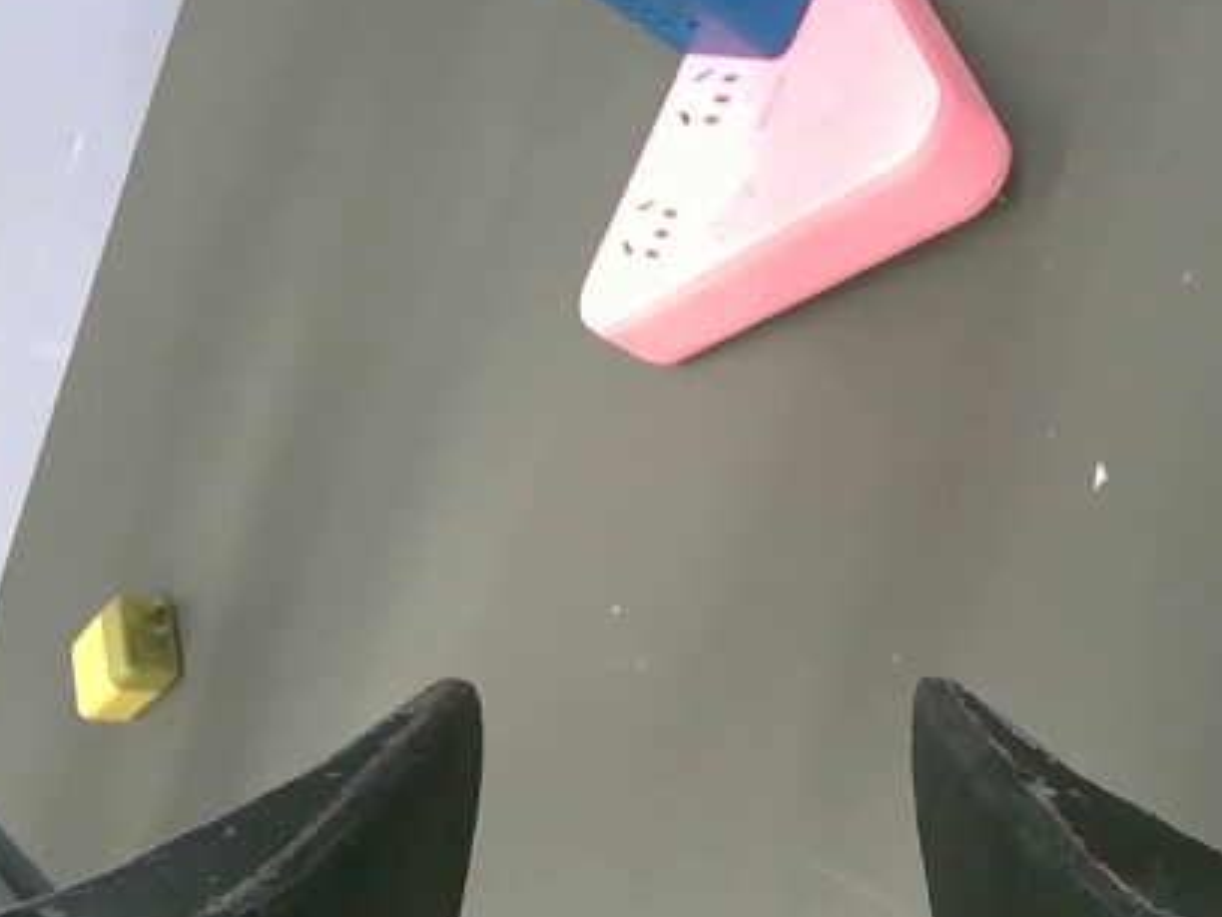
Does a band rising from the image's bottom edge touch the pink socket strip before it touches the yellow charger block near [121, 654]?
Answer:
no
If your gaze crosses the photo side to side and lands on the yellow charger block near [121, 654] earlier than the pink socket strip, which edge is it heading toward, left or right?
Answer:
right
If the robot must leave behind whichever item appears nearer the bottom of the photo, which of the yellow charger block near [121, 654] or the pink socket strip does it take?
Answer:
the pink socket strip
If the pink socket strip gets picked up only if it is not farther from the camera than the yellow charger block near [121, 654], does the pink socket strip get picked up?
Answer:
yes
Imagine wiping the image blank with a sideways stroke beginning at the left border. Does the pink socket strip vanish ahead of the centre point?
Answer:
no
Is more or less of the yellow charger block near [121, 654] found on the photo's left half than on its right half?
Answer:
more
